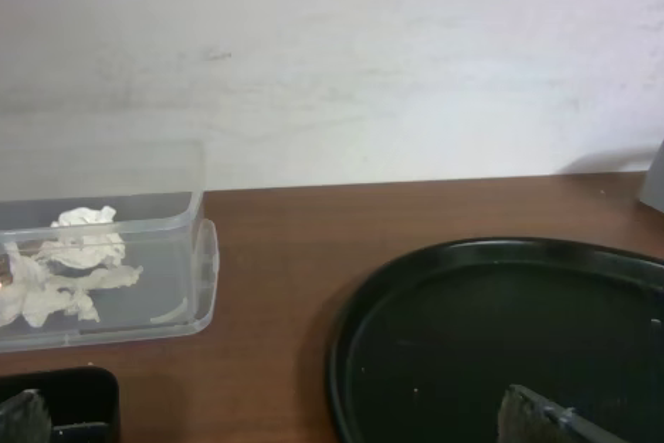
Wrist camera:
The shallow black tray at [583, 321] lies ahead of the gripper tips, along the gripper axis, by 10 inches.
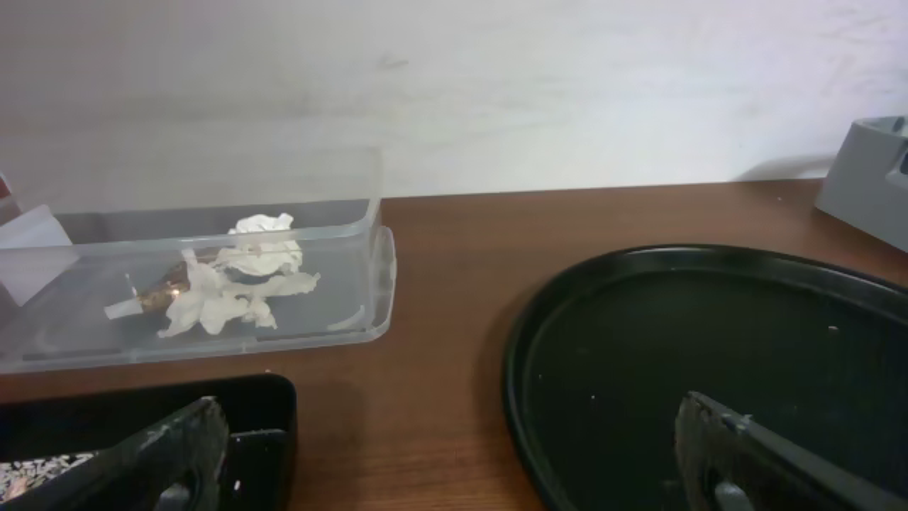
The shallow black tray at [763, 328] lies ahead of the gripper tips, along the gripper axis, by 10 inches.
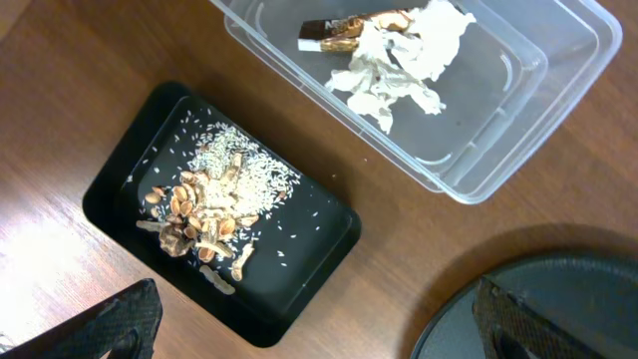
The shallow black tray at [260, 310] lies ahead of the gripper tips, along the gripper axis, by 8 inches.
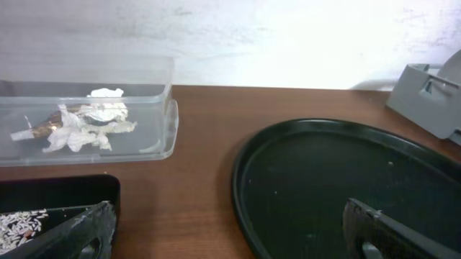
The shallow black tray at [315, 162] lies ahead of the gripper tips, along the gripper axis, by 10 inches.
